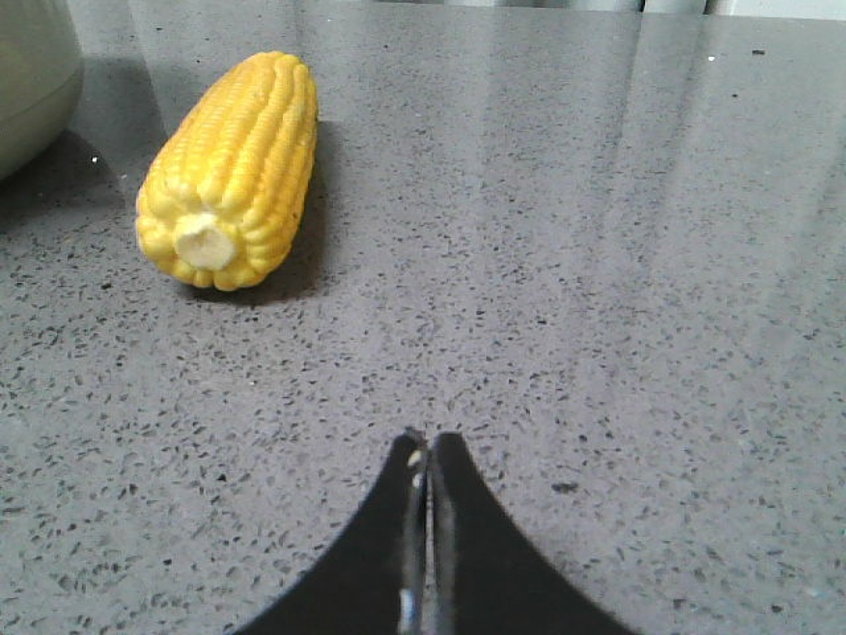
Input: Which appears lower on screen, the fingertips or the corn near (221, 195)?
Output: the fingertips
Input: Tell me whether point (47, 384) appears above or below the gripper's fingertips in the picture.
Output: above
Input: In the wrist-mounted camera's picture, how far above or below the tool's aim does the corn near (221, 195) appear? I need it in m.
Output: 0.033 up
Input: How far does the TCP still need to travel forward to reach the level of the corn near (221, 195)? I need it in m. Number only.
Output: 0.098
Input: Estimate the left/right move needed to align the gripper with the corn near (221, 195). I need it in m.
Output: 0.062 left
